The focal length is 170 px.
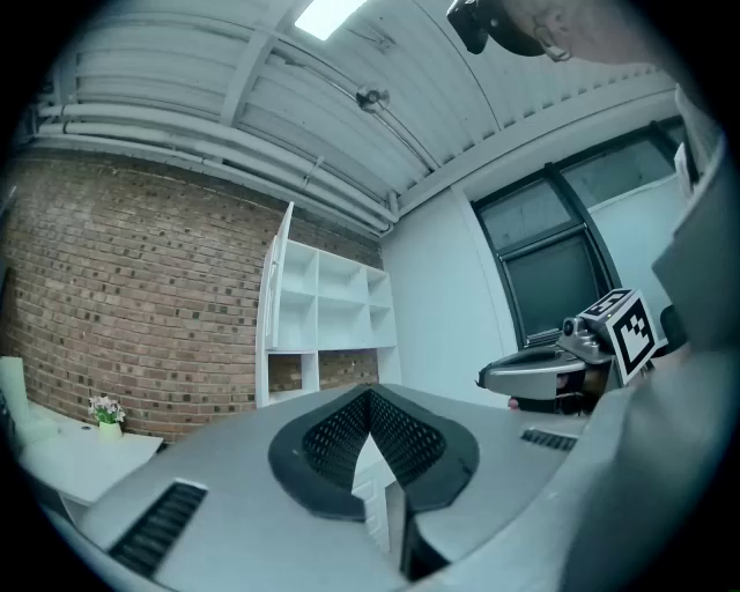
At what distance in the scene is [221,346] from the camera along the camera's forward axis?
32.13 inches

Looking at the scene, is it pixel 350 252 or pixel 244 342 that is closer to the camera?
pixel 244 342

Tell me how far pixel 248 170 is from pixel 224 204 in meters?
0.320

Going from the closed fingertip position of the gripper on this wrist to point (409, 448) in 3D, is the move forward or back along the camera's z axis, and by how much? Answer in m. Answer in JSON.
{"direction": "back", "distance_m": 0.049}

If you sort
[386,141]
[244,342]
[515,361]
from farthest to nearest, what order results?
[386,141] > [244,342] > [515,361]

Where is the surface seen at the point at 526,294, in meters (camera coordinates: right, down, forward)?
(1.326, -0.014, 1.194)

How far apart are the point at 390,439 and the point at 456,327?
4.760 feet

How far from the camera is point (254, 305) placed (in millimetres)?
1020

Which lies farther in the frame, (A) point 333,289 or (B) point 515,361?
(A) point 333,289

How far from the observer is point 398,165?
4.977 ft

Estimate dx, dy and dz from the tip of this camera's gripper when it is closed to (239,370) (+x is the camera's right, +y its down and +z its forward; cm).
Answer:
(-78.5, 39.2, 73.9)

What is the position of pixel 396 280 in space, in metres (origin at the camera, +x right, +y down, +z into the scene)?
(0.278, -0.171, 1.889)

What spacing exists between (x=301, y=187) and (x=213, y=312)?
3.667 ft

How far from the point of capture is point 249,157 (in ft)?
2.953

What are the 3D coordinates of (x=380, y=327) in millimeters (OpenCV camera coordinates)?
(89, 277, 1492)

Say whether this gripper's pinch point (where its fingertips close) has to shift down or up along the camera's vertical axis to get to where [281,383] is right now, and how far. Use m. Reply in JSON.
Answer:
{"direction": "down", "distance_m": 0.517}

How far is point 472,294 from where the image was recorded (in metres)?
1.283

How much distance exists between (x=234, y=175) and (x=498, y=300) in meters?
2.291

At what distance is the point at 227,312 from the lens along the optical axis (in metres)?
0.888

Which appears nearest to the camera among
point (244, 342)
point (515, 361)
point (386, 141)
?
point (515, 361)

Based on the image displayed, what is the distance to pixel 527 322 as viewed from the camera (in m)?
1.152

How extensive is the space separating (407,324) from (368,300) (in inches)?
23.62

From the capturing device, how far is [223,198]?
98.8cm

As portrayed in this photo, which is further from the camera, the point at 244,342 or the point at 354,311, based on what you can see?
the point at 354,311

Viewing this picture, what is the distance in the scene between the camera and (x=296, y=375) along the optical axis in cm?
108.2

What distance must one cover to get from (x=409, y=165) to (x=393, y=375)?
2.021 meters

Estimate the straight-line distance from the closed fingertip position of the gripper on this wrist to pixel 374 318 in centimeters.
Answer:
143.5
